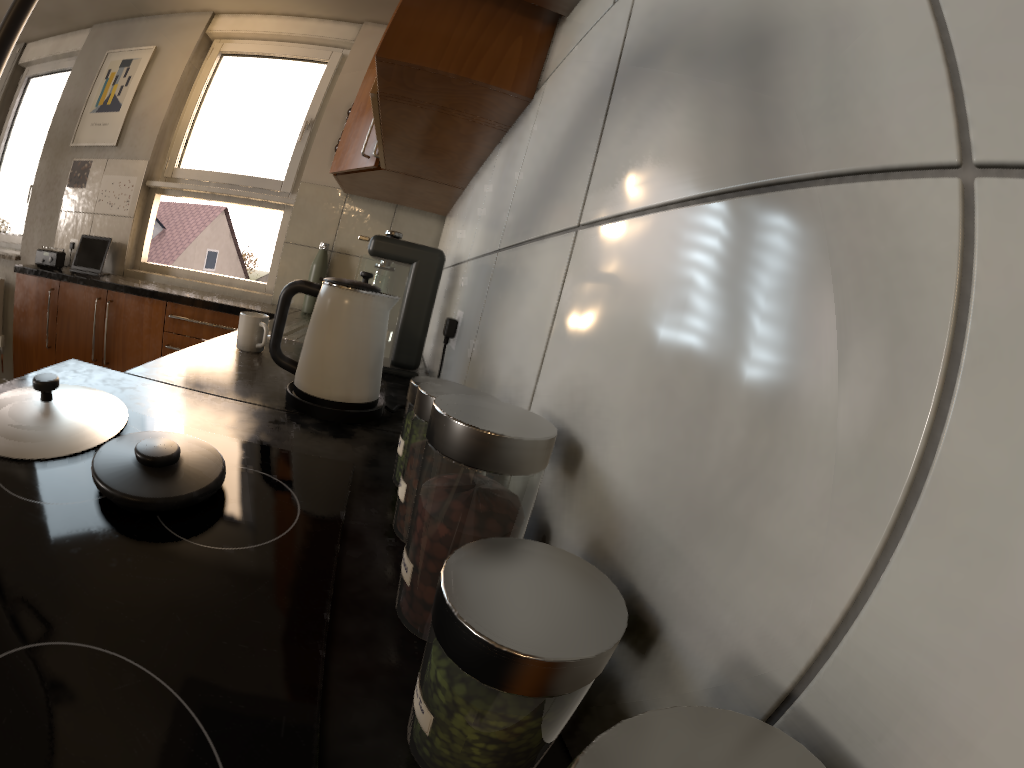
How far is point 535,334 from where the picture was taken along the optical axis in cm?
38.4

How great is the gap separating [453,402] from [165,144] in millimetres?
2688

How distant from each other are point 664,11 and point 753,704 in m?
0.443

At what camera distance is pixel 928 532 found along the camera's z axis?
0.064 meters

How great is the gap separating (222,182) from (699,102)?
242.1 cm

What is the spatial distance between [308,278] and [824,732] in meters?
2.117

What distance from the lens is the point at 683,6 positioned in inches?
8.01

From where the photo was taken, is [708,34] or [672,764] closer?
[672,764]

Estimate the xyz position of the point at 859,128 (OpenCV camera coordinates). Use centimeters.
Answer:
(12.7, -9.3, 9.3)

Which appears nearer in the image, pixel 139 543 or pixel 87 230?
pixel 139 543

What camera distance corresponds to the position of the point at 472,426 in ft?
0.742

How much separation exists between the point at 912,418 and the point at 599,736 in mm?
117

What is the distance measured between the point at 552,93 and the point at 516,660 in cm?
65.6

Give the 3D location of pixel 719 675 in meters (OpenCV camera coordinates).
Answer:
(0.078, 0.109, 0.115)

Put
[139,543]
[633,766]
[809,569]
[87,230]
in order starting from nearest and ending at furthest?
[633,766] < [809,569] < [139,543] < [87,230]

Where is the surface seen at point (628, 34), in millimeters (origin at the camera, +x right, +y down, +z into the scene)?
(113, -338, 290)

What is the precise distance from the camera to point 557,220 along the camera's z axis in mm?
386

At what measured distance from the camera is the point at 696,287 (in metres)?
0.182

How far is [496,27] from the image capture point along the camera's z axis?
560 mm

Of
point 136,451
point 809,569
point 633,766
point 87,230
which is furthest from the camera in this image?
point 87,230

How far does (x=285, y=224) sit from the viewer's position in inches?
72.09

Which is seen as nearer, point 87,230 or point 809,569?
point 809,569

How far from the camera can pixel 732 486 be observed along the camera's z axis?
140mm
